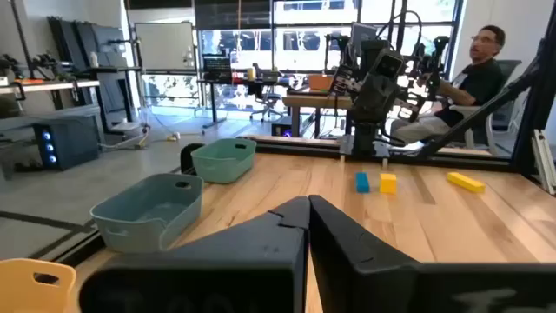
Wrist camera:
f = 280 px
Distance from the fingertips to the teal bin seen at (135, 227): 12 in.
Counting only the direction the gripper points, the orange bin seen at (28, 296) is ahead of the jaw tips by 5 in.
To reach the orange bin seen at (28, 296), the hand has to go left.
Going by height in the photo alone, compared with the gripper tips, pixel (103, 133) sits higher.
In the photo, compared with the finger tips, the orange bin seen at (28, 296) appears lower.
